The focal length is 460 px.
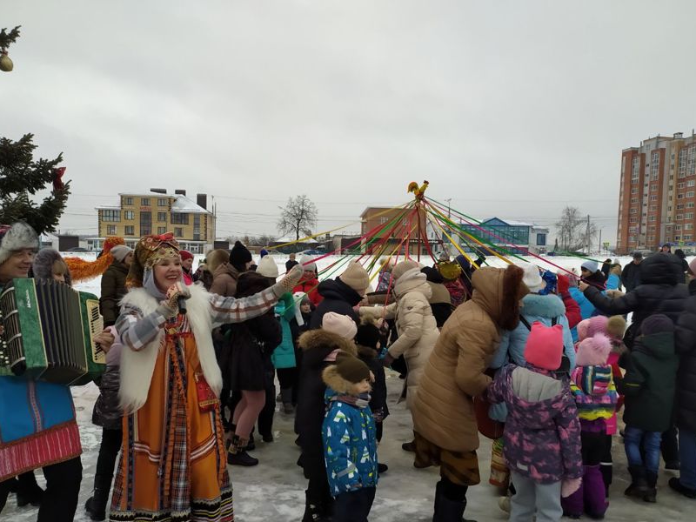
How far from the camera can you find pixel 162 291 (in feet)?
8.10

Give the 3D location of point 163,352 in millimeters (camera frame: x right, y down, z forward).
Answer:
(-954, 476, 2363)

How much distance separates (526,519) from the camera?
284cm

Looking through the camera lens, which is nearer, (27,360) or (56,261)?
(27,360)

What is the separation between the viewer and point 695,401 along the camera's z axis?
11.1 ft

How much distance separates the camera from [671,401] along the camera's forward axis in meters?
3.41

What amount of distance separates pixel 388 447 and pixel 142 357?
9.27 feet

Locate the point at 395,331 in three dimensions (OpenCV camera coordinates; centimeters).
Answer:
(61, 90, 586)

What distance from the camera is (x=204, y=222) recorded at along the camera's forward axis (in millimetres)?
57906

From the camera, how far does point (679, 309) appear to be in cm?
368

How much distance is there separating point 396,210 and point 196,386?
3.34 m

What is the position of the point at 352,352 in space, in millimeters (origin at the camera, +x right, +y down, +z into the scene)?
(30, 575, 2859)

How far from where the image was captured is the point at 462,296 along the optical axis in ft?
20.1

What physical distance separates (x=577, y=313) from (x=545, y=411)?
2.88 m

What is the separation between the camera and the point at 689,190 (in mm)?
68001

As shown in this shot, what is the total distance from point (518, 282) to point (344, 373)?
1.23m

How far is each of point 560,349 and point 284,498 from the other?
2238mm

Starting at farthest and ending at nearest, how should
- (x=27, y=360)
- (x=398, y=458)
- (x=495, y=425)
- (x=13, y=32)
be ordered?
(x=13, y=32) > (x=398, y=458) > (x=495, y=425) > (x=27, y=360)

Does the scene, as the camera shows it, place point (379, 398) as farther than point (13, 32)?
No

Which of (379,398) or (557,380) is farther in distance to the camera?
(379,398)

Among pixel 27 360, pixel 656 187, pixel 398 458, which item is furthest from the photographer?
pixel 656 187

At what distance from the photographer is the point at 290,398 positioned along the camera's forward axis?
17.8ft

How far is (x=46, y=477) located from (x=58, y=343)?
0.72 m
